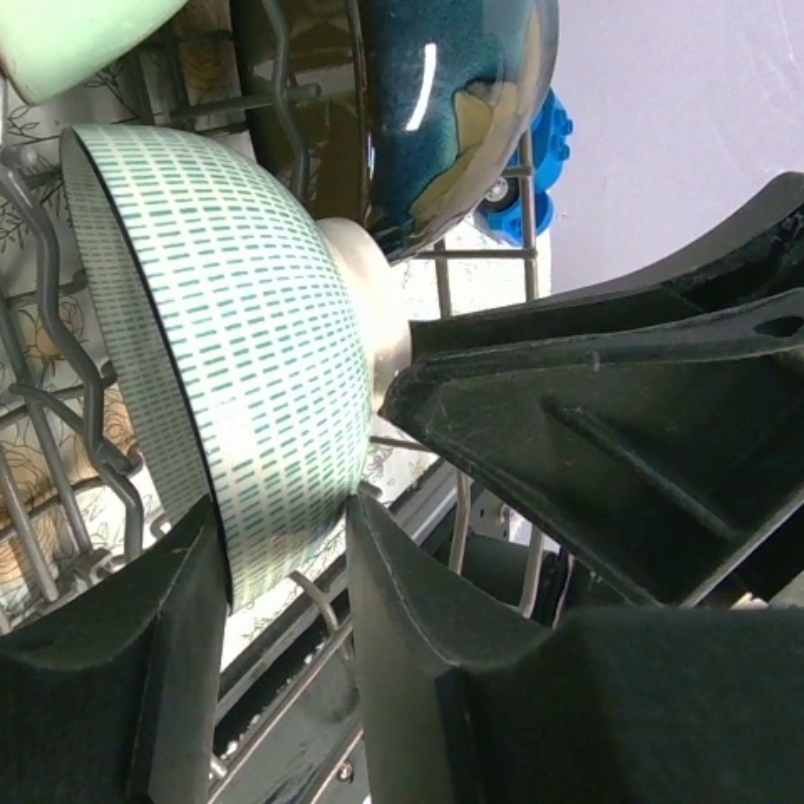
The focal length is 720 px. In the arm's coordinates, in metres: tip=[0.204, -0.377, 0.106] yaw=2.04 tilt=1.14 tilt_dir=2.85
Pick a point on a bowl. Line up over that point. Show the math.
Bowl: at (231, 310)
Going straight down, the gripper lands at: (291, 500)
Error right in the image: about -0.019 m
Error up in the image: about 0.039 m
Image right, in the arm's axes = (cos(yaw), sin(yaw)) = (cos(2.04), sin(2.04)) = (-0.452, 0.892)
Image up, in the arm's axes = (-sin(yaw), cos(yaw)) = (-0.892, -0.452)
Move = error right * image right + error up * image up = -0.019 * (-0.452, 0.892) + 0.039 * (-0.892, -0.452) = (-0.026, -0.035) m
Target = tip + move = (0.204, -0.377) + (-0.026, -0.035) = (0.178, -0.412) m
Length of the move = sqrt((-0.026)^2 + (-0.035)^2) = 0.044 m
Lined up before the move (within 0.02 m)? 0.044 >= 0.02, so no
